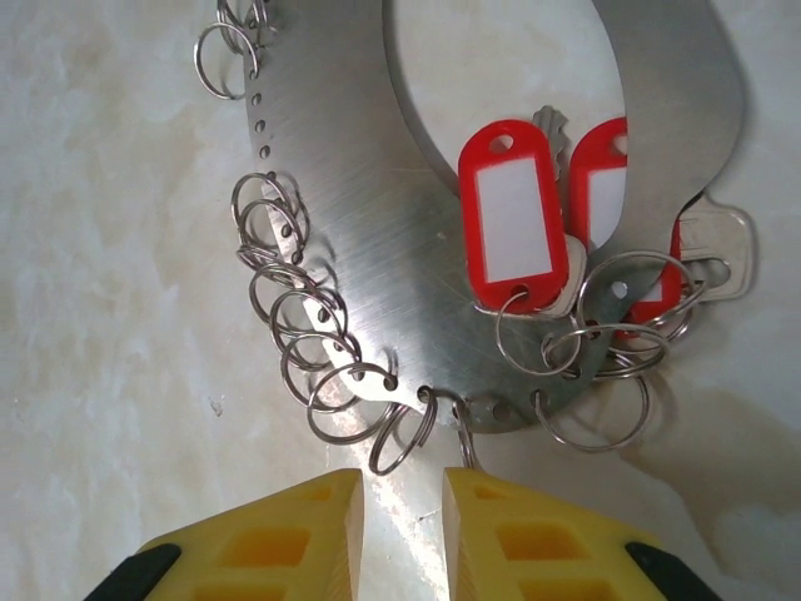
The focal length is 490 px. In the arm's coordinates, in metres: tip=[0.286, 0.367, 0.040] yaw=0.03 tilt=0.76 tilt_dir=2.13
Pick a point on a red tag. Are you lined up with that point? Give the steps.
Red tag: pixel (516, 243)
Where the gripper would land if it went straight down: (453, 471)
Offset right in the image: about 0.020 m
Offset up in the image: about 0.051 m
Image right, in the arm's axes = (cos(yaw), sin(yaw)) = (cos(0.03), sin(0.03)) = (1.000, 0.030)
Image up, in the arm's axes = (-sin(yaw), cos(yaw)) = (-0.030, 1.000)
Move = offset right * image right + offset up * image up = 0.020 * (1.000, 0.030) + 0.051 * (-0.030, 1.000) = (0.018, 0.052) m
Goal = tip + move = (0.286, 0.367) + (0.018, 0.052) = (0.304, 0.419) m
Distance to move = sqrt(0.018^2 + 0.052^2) = 0.055 m
Lined up (within 0.02 m)? 0.055 >= 0.02, so no
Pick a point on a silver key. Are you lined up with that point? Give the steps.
Silver key: pixel (719, 232)
Where the gripper would land if it went straight down: (453, 471)
Offset right in the image: about 0.060 m
Offset up in the image: about 0.051 m
Image right, in the arm's axes = (cos(yaw), sin(yaw)) = (cos(0.03), sin(0.03)) = (1.000, 0.030)
Image up, in the arm's axes = (-sin(yaw), cos(yaw)) = (-0.030, 1.000)
Move = offset right * image right + offset up * image up = 0.060 * (1.000, 0.030) + 0.051 * (-0.030, 1.000) = (0.058, 0.053) m
Goal = tip + move = (0.286, 0.367) + (0.058, 0.053) = (0.344, 0.420) m
Distance to move = sqrt(0.058^2 + 0.053^2) = 0.079 m
Lined up (within 0.02 m)? 0.079 >= 0.02, so no
